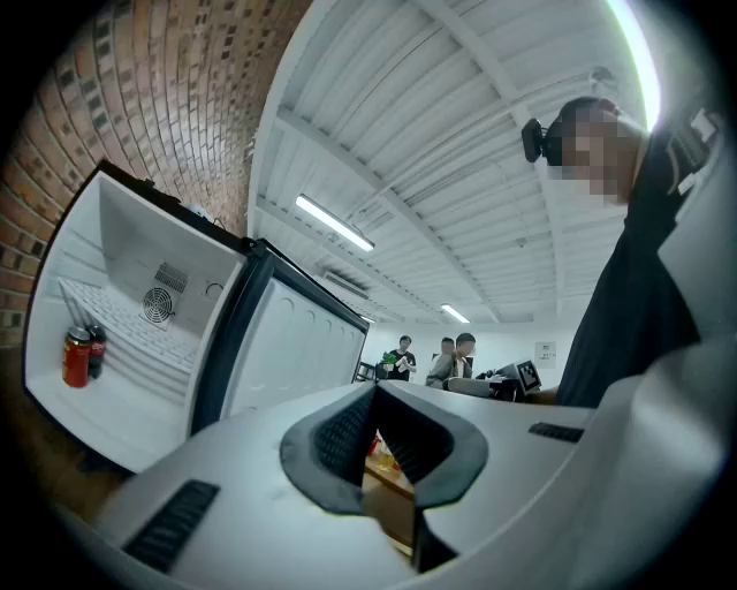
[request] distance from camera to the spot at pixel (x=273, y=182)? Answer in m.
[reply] 2.20
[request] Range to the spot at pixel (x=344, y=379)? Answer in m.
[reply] 0.47
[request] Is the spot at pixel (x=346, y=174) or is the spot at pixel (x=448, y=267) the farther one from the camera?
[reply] spot at pixel (x=448, y=267)
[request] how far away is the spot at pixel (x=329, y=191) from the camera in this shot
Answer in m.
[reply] 2.19
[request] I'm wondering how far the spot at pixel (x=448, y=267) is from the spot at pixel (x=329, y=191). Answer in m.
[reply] 2.36
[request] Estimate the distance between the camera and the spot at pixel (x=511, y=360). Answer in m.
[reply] 3.53
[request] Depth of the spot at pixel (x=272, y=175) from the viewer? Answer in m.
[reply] 2.07
